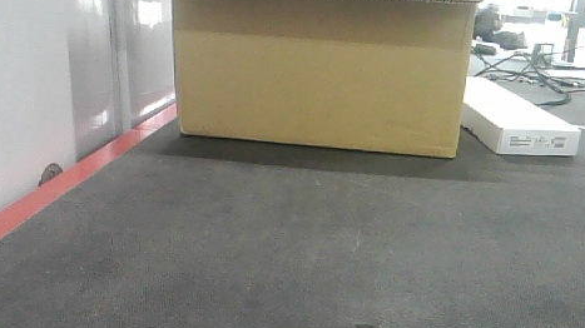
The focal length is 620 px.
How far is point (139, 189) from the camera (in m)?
0.75
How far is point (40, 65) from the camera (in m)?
0.80
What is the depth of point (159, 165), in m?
0.84
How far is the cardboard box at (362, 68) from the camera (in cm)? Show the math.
Actual size ≈ 43.9 cm
Edge pixels: (176, 53), (465, 77)
Size in pixels = sqrt((465 - 176)^2 + (77 - 53)^2) = 290 px
Depth = focal length * actual size / size in pixels = 620 * 43.9 / 290 = 93.9 cm
